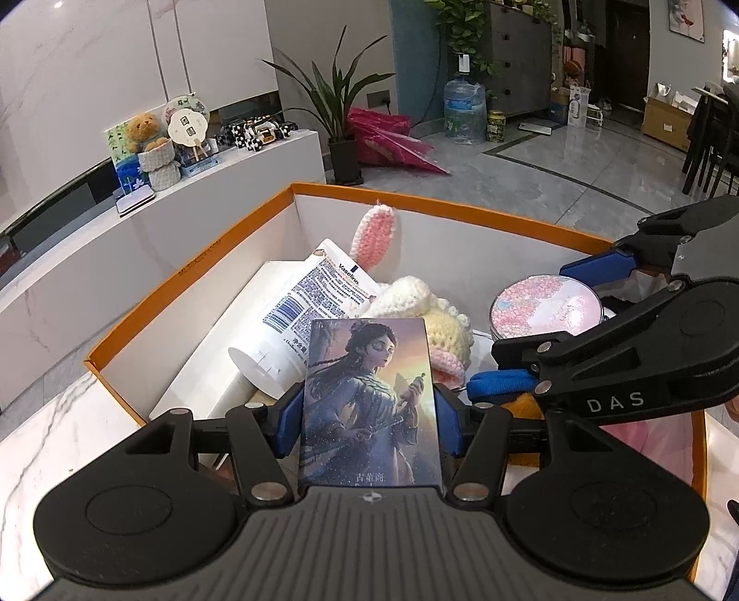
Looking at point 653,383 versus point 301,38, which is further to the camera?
point 301,38

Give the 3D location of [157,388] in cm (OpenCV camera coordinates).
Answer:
(-12.8, 4.7, 16.9)

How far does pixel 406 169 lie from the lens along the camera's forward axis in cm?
148.6

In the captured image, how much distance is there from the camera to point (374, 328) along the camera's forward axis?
141mm

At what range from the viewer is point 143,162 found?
2.936 feet

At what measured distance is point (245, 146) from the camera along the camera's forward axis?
1138 mm

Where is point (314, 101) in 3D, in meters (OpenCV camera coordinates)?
(-0.241, -0.839, 1.193)

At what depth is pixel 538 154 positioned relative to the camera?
1.63 metres

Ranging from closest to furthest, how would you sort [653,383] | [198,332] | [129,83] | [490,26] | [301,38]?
1. [653,383]
2. [198,332]
3. [129,83]
4. [301,38]
5. [490,26]

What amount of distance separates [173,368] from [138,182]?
120.0 cm

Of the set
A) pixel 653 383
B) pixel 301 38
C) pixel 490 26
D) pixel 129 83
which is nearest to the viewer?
pixel 653 383

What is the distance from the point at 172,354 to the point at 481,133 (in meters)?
2.06

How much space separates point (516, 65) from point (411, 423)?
98.66 inches

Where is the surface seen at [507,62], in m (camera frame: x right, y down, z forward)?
(0.857, -1.579, 1.661)

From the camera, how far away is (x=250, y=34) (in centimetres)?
93.1

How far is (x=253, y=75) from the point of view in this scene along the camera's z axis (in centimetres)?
105.6

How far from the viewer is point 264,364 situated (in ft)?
0.49

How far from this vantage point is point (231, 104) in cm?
109.5

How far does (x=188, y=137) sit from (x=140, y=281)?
53.6 cm

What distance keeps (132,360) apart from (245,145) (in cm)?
122.7

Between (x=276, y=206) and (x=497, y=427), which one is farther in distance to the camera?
(x=276, y=206)

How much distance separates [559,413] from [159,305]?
0.680 ft
